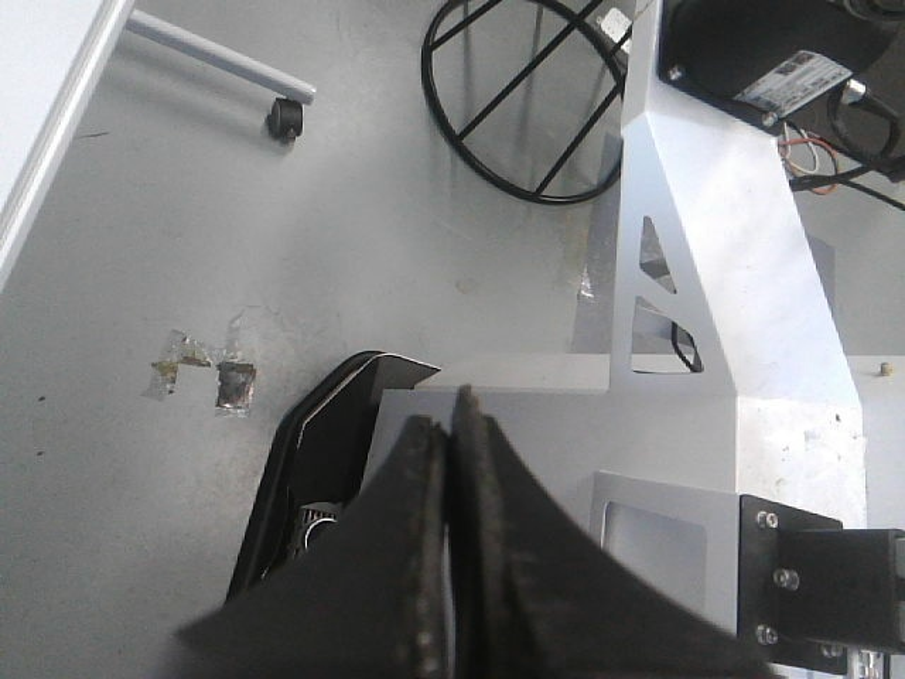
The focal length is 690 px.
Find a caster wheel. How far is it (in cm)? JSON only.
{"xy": [284, 120], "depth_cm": 108.2}
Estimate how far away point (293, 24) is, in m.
1.201
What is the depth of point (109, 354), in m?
0.933
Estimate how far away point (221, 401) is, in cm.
97.8
